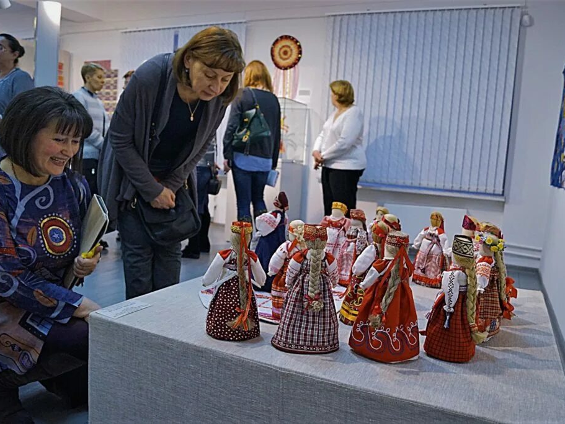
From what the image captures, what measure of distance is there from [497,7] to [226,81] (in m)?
4.34

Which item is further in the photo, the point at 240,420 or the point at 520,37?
the point at 520,37

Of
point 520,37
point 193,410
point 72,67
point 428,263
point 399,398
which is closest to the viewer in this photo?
point 399,398

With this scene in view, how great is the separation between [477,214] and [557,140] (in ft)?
4.47

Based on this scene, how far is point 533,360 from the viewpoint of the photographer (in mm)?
1310

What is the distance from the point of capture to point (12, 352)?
156 centimetres

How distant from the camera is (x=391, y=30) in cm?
560

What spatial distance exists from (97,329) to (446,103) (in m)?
4.83

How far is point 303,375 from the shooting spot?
1.13 metres

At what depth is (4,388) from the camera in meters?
1.65

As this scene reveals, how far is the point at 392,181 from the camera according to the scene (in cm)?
573

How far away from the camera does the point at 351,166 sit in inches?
186

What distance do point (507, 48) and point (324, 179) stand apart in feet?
7.51

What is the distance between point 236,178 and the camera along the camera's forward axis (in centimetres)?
417

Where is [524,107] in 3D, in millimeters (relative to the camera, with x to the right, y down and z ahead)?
(2446, -1057, 5093)

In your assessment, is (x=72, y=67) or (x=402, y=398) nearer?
(x=402, y=398)

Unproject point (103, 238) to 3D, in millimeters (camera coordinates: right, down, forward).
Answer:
(-1809, 270, 5094)

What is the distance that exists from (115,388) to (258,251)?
0.65 metres

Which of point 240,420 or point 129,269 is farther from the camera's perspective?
point 129,269

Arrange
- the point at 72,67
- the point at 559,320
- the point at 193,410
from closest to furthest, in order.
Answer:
the point at 193,410
the point at 559,320
the point at 72,67

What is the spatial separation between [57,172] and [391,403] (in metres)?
1.23

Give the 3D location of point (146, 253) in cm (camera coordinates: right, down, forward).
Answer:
(-56, 17, 205)

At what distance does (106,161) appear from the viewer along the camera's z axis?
6.63ft
